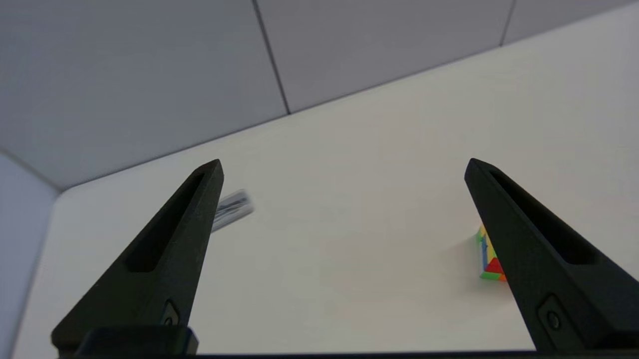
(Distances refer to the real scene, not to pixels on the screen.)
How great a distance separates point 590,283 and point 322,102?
53.3cm

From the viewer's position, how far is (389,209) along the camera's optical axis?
1.391ft

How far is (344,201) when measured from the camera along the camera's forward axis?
1.449 ft

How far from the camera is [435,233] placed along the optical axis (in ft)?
1.291

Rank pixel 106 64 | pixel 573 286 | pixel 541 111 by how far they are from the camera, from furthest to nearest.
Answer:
1. pixel 541 111
2. pixel 106 64
3. pixel 573 286

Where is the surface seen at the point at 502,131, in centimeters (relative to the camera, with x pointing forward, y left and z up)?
(47.3, -26.3, 7.8)

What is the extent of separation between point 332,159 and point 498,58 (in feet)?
1.197

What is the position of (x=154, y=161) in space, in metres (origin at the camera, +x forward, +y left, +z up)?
(0.549, 0.292, 0.038)

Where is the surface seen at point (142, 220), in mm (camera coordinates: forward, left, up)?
(476, 271, -54)

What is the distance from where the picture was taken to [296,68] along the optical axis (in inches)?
19.87

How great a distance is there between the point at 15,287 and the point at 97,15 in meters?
0.363

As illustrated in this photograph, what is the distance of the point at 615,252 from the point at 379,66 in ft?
1.336

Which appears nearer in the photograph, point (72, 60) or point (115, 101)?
point (72, 60)

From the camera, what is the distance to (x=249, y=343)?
35.0 centimetres

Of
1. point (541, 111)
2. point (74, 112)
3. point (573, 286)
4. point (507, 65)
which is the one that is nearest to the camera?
point (573, 286)

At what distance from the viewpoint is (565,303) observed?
70 mm

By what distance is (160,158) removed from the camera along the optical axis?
1.806ft

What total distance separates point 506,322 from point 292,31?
1.470ft

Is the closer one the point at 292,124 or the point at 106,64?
the point at 106,64

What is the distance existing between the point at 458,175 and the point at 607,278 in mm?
391

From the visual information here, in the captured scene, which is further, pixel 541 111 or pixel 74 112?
pixel 541 111

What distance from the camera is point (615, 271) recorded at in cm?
7.0

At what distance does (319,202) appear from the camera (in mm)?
448
